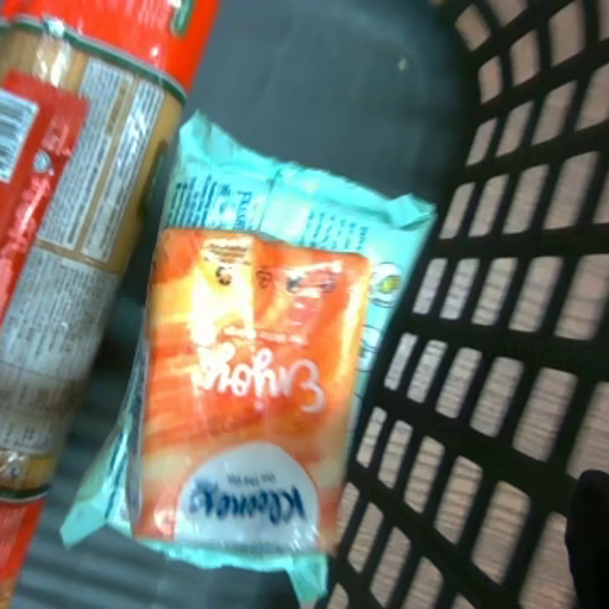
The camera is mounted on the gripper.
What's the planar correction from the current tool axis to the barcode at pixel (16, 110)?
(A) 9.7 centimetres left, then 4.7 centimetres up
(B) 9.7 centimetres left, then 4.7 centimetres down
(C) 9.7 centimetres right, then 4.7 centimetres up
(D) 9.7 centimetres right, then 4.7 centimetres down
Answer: (A)
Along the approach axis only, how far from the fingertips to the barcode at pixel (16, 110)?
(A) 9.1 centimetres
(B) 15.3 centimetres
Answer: (B)
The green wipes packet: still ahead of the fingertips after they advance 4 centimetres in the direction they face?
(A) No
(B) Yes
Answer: (B)
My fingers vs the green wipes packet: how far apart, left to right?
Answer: 0.8 centimetres left.
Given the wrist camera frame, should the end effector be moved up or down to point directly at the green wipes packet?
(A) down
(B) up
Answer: (B)
